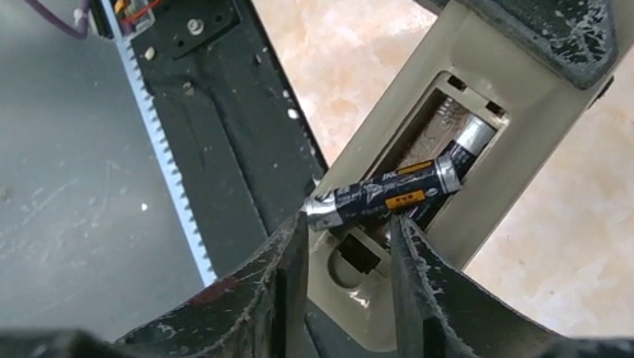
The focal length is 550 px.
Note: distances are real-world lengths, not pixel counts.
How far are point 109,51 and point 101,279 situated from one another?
0.205 m

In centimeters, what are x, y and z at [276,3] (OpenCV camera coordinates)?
(-3.4, -14.8, 46.0)

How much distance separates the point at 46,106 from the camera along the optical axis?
1.757ft

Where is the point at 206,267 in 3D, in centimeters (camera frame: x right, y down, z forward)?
(-8.6, 6.9, 44.7)

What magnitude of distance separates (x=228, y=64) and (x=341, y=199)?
1.116 ft

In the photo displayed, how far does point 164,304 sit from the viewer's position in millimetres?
457

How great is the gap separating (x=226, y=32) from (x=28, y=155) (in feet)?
0.744

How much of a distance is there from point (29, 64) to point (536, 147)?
54.1 centimetres

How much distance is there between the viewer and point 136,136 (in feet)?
1.605

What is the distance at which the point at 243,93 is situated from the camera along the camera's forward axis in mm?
459

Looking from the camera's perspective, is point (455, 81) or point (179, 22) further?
point (179, 22)

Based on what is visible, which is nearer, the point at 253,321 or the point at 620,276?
the point at 253,321

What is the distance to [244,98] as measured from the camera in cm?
45.8

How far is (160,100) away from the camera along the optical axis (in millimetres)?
484

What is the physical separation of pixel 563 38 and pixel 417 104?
4.1 cm

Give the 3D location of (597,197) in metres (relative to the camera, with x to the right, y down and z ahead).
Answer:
(0.185, 0.012, 0.347)

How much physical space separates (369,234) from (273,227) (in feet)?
0.932

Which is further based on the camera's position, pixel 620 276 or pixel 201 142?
pixel 201 142

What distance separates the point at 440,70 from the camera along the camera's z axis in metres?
0.148

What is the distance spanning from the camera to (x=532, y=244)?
1.180 ft

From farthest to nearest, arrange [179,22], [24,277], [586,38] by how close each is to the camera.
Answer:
[24,277] > [179,22] > [586,38]

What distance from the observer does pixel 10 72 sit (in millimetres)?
560

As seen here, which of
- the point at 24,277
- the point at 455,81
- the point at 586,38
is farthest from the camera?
the point at 24,277
